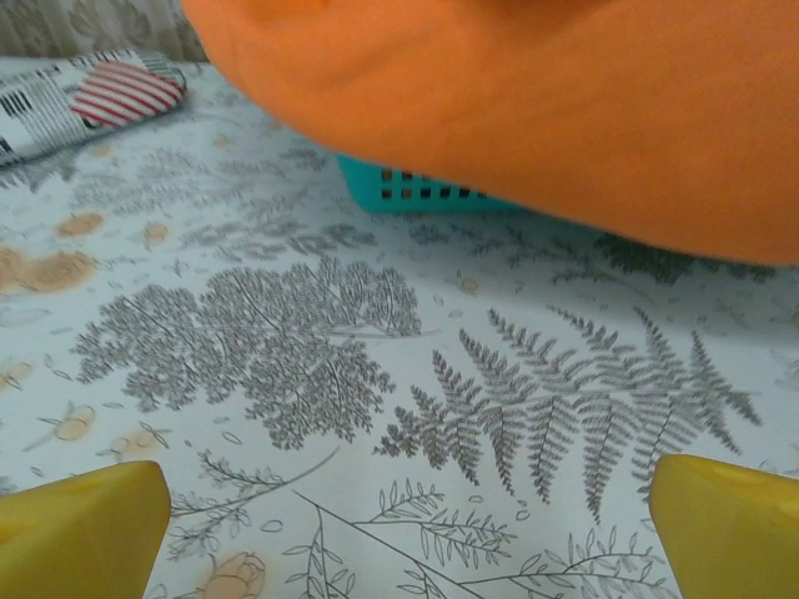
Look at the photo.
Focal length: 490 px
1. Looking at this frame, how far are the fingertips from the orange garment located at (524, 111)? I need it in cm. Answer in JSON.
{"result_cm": 12.6}
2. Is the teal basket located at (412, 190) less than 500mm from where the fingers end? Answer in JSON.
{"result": true}
